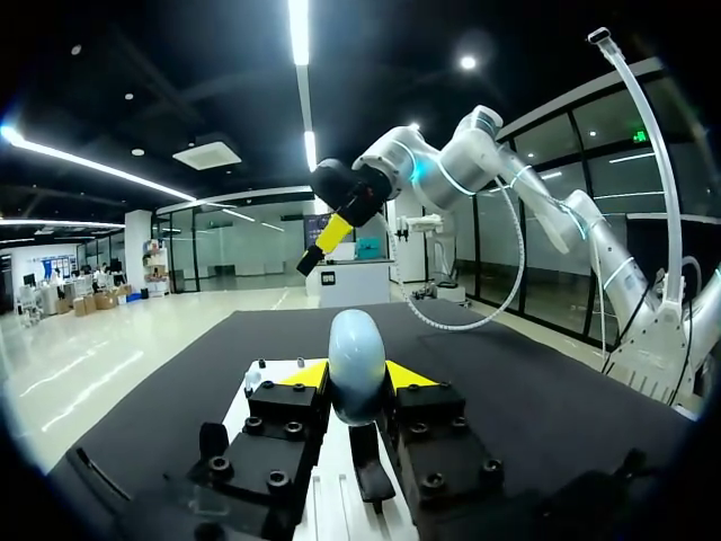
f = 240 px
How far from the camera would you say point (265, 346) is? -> Approx. 1.3 feet.
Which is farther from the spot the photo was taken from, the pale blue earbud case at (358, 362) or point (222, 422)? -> Point (222, 422).
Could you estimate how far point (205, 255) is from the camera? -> Approx. 14.7 feet.
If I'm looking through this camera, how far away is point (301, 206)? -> Approx. 15.5 feet.
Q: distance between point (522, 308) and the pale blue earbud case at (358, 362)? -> Approx. 9.5 feet.
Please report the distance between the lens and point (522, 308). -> Approx. 7.6 feet.
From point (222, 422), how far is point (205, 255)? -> Approx. 18.2 feet.
